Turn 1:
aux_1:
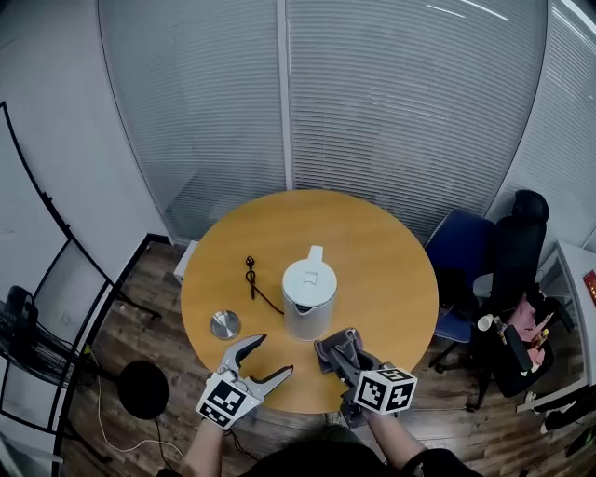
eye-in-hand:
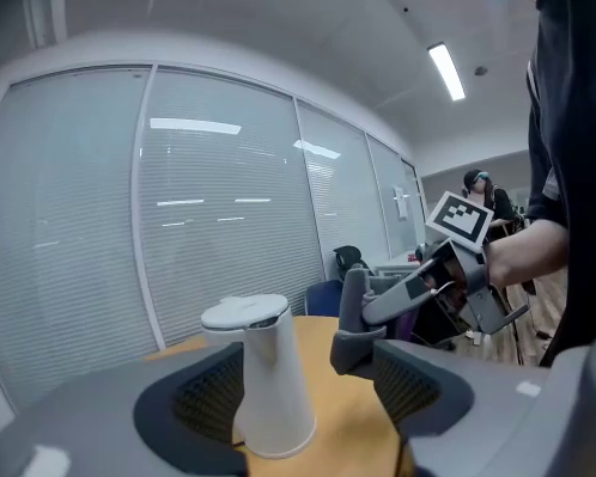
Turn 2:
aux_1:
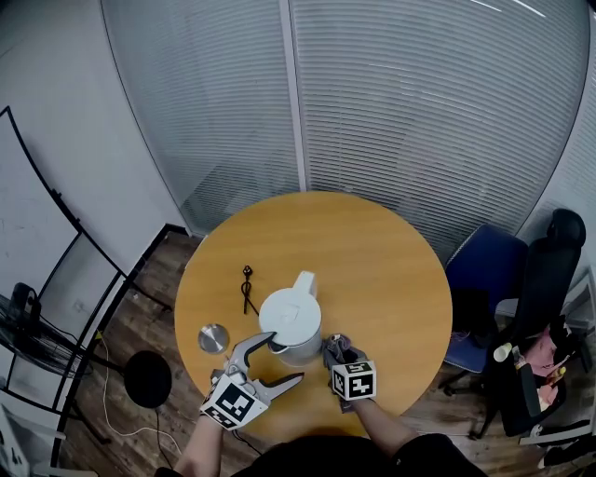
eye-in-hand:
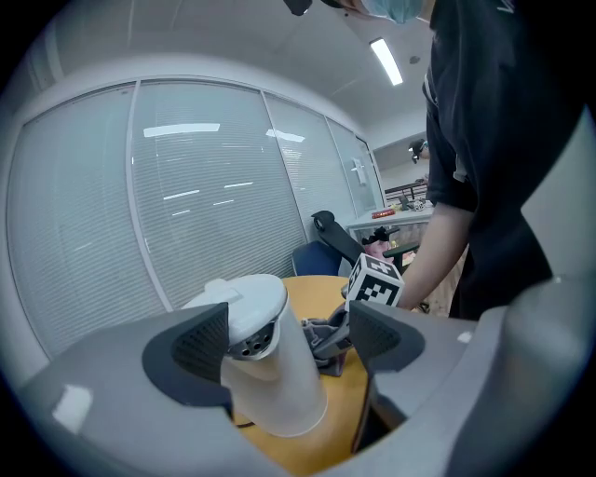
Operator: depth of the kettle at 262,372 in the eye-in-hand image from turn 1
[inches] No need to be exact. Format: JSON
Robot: {"answer_in": 8}
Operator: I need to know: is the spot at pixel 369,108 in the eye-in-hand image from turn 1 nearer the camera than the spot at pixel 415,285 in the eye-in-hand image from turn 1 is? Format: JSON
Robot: {"answer": false}
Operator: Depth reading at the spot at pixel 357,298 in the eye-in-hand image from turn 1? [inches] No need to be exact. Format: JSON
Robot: {"answer_in": 7}
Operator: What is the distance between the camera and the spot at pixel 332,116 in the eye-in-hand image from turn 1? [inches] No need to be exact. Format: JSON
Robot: {"answer_in": 70}
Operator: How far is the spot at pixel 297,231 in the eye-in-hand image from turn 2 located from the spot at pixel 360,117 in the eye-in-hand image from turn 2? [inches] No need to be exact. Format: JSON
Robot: {"answer_in": 165}
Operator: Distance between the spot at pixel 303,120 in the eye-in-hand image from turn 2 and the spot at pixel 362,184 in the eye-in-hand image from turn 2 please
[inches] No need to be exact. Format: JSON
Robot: {"answer_in": 61}
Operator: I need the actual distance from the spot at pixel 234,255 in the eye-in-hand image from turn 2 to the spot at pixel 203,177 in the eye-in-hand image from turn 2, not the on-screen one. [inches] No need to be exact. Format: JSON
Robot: {"answer_in": 20}
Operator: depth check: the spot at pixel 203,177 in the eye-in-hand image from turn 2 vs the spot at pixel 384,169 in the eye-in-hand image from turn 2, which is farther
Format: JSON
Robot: {"answer": "spot at pixel 384,169 in the eye-in-hand image from turn 2"}
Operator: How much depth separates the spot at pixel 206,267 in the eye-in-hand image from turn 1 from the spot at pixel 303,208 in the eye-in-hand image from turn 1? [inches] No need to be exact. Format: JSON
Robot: {"answer_in": 17}
